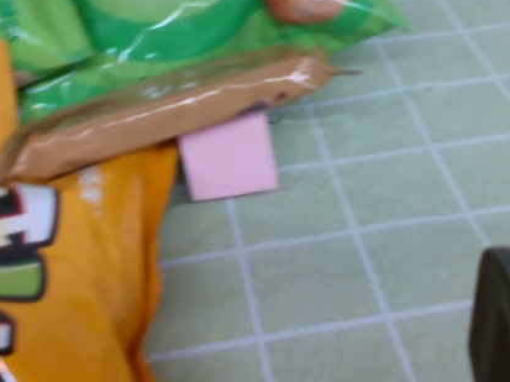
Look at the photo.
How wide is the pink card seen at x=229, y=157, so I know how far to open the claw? around 3.8cm
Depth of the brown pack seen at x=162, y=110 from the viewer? around 27.8cm
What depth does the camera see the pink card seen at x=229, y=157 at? around 29.7cm
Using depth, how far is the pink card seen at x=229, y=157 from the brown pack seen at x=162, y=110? around 3.7cm
